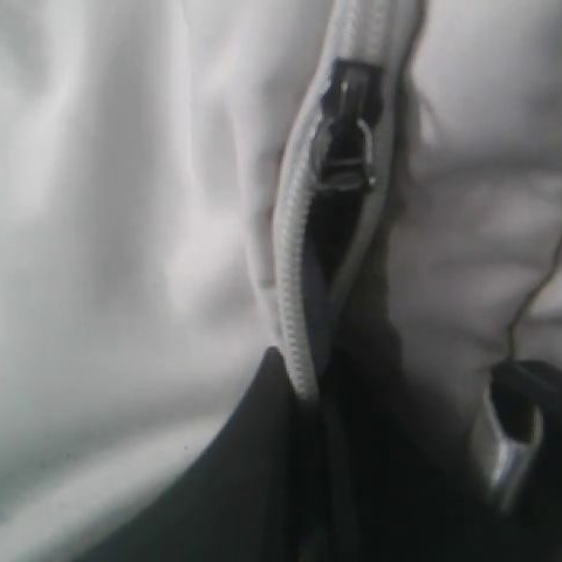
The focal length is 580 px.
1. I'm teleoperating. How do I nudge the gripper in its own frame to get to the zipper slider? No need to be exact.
Reaching the zipper slider means the fingers travel 0.01 m to the right, 0.06 m up and 0.00 m forward.
